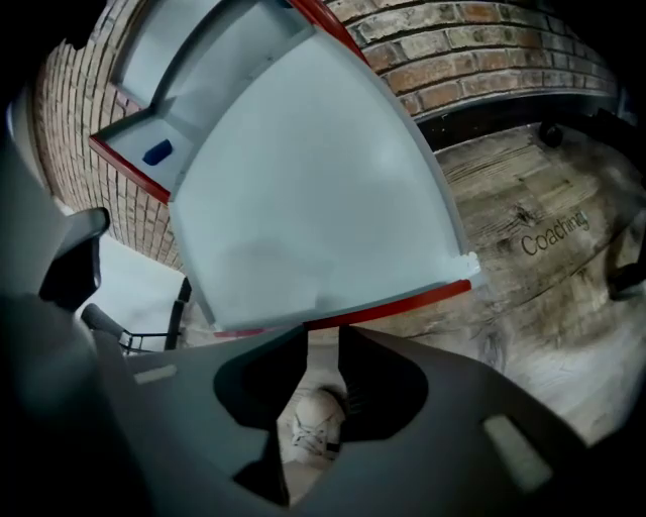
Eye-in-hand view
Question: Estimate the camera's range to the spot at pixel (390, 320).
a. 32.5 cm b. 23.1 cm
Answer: b. 23.1 cm

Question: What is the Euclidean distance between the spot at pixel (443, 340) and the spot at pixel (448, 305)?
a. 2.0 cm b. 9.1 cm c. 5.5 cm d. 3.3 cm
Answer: c. 5.5 cm

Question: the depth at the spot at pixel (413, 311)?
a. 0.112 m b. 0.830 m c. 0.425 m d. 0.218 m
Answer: d. 0.218 m

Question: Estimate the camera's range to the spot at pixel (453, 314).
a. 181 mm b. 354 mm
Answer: a. 181 mm

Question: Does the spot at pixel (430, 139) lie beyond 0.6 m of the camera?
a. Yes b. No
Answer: b. No

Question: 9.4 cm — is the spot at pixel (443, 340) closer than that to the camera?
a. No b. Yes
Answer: a. No

